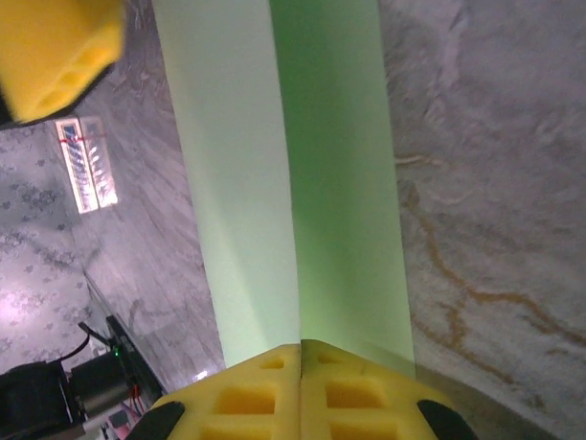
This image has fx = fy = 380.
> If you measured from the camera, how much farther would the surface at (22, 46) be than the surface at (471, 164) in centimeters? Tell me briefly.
Just about 5.7 cm.
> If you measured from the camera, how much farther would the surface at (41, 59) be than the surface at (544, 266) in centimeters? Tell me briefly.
Just about 6.4 cm.
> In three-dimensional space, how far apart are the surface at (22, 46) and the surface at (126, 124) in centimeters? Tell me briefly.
Estimated: 9.3 cm.
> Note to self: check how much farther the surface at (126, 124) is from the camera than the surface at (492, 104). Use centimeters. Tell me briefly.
15.5 cm more distance.
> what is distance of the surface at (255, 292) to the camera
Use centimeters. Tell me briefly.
I'd say 13.4 cm.
